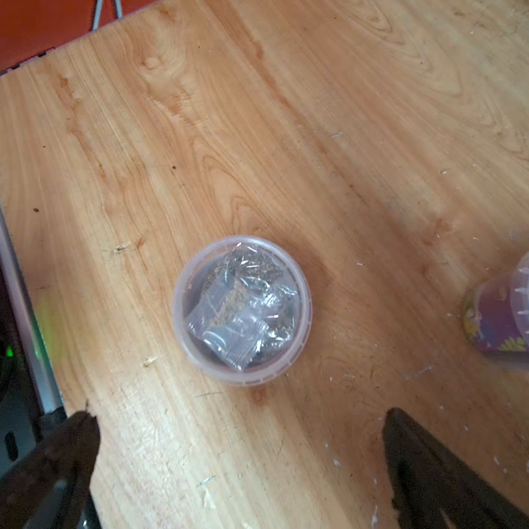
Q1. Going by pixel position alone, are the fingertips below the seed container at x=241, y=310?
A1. yes

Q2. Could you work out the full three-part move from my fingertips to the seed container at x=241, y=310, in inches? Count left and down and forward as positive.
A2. 0.0, -0.1, 2.2

